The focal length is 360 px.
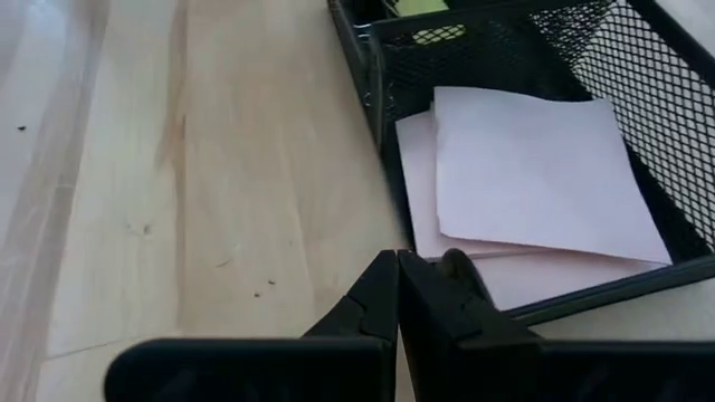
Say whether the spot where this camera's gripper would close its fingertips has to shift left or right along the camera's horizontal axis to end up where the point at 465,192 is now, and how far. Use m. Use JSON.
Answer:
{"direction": "right", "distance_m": 0.028}

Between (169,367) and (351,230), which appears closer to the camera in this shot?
(169,367)

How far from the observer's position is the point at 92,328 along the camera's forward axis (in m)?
0.13

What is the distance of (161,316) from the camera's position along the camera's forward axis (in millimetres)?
130

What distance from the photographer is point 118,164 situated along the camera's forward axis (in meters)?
0.17

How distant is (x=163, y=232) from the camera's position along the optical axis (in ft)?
0.48

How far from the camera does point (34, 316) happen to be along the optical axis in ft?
0.43

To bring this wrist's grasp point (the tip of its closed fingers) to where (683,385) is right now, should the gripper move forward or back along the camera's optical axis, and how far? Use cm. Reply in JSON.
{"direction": "back", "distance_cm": 7.5}

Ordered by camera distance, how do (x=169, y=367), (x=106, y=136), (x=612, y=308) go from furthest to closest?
(x=106, y=136) → (x=612, y=308) → (x=169, y=367)

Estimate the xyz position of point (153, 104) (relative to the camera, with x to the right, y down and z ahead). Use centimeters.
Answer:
(-10.6, -5.0, 18.4)

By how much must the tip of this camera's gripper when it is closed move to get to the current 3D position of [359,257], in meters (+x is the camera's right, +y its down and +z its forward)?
(-0.011, 0.003, 0.032)

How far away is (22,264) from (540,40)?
233mm

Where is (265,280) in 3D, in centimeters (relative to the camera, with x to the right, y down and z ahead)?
(-3.6, 3.0, 13.7)

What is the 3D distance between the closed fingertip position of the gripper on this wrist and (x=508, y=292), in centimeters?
4.1

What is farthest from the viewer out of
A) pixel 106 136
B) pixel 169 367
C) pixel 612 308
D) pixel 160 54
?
pixel 160 54

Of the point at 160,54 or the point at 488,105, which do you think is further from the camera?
the point at 160,54

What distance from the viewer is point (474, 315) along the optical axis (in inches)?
2.54

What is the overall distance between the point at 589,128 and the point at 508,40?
5.0 centimetres

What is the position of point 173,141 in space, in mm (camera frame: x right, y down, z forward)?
(-89, -29, 172)

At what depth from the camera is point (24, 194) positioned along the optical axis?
0.518 ft

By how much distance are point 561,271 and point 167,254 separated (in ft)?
0.48

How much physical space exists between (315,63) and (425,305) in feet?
0.54

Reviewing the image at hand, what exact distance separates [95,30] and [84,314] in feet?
0.58

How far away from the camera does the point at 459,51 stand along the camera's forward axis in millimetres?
152

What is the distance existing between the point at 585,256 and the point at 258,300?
118mm

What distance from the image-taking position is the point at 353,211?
0.15 meters

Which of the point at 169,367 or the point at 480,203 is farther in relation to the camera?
the point at 480,203
